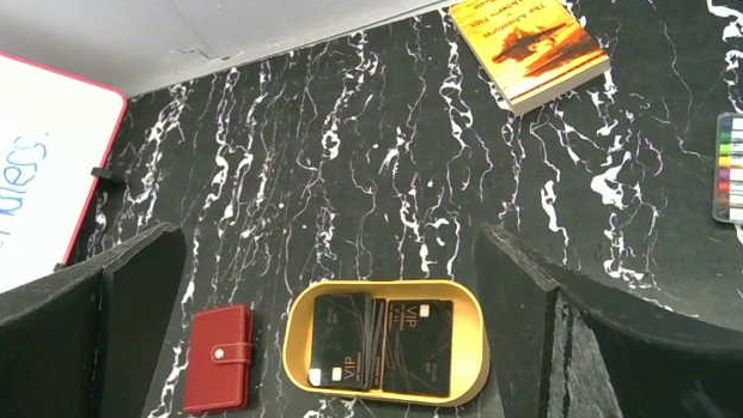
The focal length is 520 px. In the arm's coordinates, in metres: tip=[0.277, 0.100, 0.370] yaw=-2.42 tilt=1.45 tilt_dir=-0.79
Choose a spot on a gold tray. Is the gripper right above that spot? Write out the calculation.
Gold tray: pixel (469, 345)
Spot straight below the gripper: (536, 405)
Offset right in the image ≈ -0.047 m
Offset up in the image ≈ 0.052 m
Image right, in the arm's axes = (cos(yaw), sin(yaw)) = (cos(-2.42), sin(-2.42)) = (-0.751, -0.661)
Image up, in the arm's axes = (-sin(yaw), cos(yaw)) = (0.661, -0.751)
Move = offset right * image right + offset up * image up = -0.047 * (-0.751, -0.661) + 0.052 * (0.661, -0.751) = (0.070, -0.008) m
New position = tip + move = (0.277, 0.100) + (0.070, -0.008) = (0.347, 0.092) m
Distance to move = sqrt(0.070^2 + (-0.008)^2) = 0.070 m
Lined up (within 0.02 m)? 0.070 >= 0.02, so no
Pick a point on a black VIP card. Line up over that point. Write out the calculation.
Black VIP card: pixel (420, 319)
Spot straight below the gripper: (536, 405)
Offset right in the image ≈ -0.090 m
Offset up in the image ≈ 0.081 m
Image right, in the arm's axes = (cos(yaw), sin(yaw)) = (cos(-2.42), sin(-2.42)) = (-0.751, -0.661)
Image up, in the arm's axes = (-sin(yaw), cos(yaw)) = (0.661, -0.751)
Move = offset right * image right + offset up * image up = -0.090 * (-0.751, -0.661) + 0.081 * (0.661, -0.751) = (0.121, -0.001) m
New position = tip + move = (0.277, 0.100) + (0.121, -0.001) = (0.398, 0.099) m
Distance to move = sqrt(0.121^2 + (-0.001)^2) = 0.121 m
Lined up already (within 0.02 m)? 0.121 >= 0.02, so no
